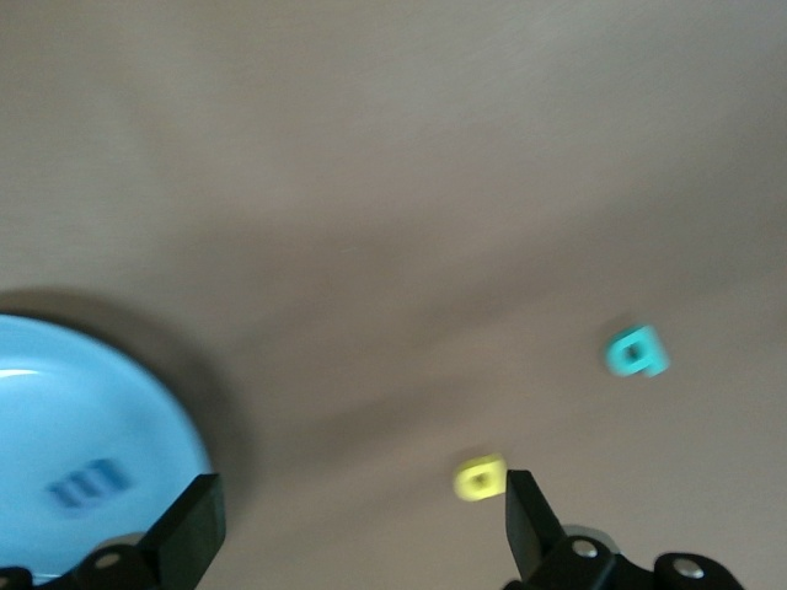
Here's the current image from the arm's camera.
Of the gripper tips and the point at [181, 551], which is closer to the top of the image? the gripper tips
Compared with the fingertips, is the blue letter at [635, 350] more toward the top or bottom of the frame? top
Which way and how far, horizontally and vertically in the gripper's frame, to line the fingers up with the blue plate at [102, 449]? left: 6.1 in, then down: 1.2 in
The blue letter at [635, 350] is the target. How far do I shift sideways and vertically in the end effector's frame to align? right: 5.7 in, then up: 1.0 in
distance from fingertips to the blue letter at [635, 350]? 7.2 in
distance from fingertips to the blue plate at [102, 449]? 7.3 in
